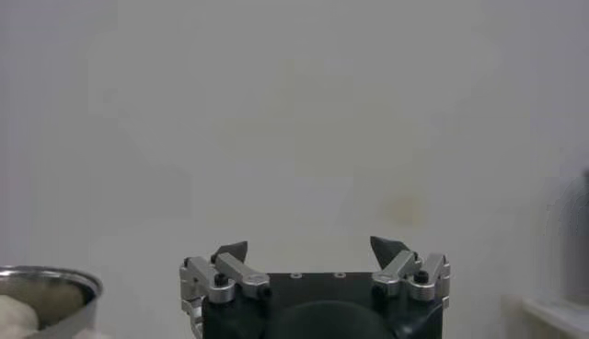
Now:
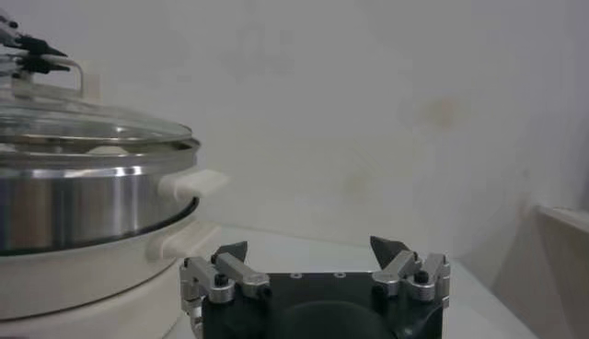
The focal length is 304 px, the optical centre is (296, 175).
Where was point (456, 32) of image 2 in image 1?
[396, 129]
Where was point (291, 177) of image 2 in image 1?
hidden
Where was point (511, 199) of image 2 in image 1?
[490, 296]
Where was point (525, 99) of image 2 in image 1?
[480, 188]
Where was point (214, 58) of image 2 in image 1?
[157, 172]
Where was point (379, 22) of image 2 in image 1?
[320, 126]
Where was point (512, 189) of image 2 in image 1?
[488, 284]
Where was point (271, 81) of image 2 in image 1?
[216, 191]
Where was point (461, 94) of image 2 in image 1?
[413, 188]
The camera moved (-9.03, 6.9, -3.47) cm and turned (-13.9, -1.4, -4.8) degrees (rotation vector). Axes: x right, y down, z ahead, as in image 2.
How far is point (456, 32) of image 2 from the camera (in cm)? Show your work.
Match in image 1: (396, 129)
Lens distortion: small
With the camera's turn undone = (396, 129) rotated by (13.9, 1.4, 4.8) degrees = (418, 58)
Disparity in x = 418 − 456 = -38 px
Pixels from centre = 418 − 296 = 122 px
Depth = (focal length × move right − pixels from centre × move ahead) ÷ disparity = (304 × (-9.03) − 122 × (-3.47)) ÷ (-38) = (-2745.12 − (-423.34)) ÷ (-38) = -2321.78 ÷ (-38) = 61.1 cm
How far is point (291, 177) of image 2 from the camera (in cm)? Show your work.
Match in image 1: hidden, so can't triangulate
Estimated depth ≈ 67.4 cm
